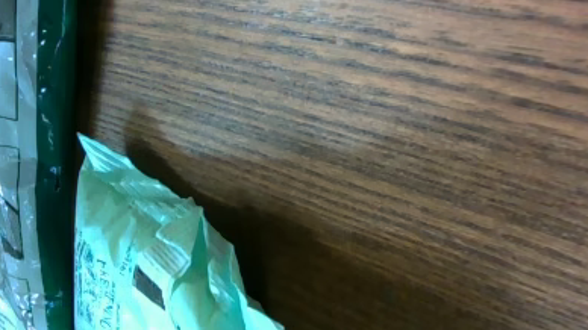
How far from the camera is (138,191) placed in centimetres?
10.5

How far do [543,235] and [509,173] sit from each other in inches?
0.42

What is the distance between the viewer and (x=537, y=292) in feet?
0.269

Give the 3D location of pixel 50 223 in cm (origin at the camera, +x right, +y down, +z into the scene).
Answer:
(-6.8, 1.6, 12.9)

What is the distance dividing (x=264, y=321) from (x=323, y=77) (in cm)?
4.3

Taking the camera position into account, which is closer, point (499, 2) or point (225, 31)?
point (499, 2)

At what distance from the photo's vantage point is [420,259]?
0.090m

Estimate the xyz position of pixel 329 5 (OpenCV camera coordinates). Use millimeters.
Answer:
(5, -26, 82)

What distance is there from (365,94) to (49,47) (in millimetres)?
73

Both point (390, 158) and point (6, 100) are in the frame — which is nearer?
point (390, 158)

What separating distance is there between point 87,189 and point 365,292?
66mm

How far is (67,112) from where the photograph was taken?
0.118 m

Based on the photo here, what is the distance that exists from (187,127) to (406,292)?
57mm

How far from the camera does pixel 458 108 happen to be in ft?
0.257

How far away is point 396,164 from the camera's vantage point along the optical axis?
3.40 inches

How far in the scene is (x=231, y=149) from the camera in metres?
0.103

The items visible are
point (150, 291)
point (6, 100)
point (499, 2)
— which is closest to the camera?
point (499, 2)

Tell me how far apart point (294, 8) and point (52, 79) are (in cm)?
6.3

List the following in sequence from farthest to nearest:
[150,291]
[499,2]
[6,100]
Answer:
[6,100]
[150,291]
[499,2]

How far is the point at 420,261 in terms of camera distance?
90mm

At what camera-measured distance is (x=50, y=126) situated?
0.382 feet

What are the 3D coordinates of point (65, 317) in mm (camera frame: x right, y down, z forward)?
(-72, 48, 145)
